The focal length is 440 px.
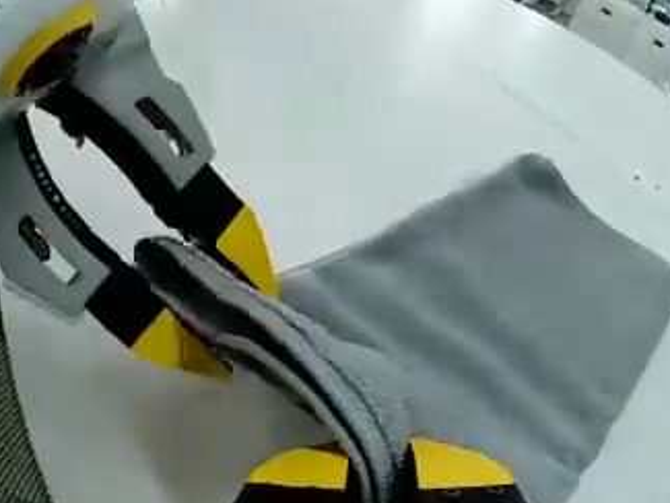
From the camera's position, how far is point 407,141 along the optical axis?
1.231 feet

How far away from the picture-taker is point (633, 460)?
0.19 m

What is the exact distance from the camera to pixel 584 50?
30.84 inches

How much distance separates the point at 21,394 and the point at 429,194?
0.31m

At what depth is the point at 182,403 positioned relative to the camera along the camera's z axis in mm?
196

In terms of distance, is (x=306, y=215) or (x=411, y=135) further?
(x=411, y=135)

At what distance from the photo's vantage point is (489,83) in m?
0.51

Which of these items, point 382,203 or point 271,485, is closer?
point 271,485

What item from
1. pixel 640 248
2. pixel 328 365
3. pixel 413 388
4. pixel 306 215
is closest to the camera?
pixel 328 365

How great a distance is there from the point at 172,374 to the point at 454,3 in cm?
91.1

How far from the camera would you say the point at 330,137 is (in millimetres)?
361

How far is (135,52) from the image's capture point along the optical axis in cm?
12.5

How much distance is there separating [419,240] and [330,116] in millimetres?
161

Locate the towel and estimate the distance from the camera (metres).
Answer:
[514, 304], 0.265 metres

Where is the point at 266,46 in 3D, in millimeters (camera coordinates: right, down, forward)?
(-86, -247, 480)

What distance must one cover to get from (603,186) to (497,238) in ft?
0.61

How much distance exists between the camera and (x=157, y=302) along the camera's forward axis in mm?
143

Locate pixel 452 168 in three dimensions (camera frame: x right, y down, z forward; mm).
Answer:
(100, -72, 357)
